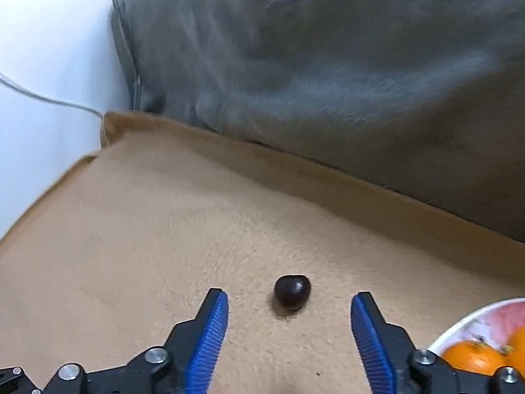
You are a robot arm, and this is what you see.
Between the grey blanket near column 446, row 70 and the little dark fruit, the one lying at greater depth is the little dark fruit.
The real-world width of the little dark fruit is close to 0.02 meters.
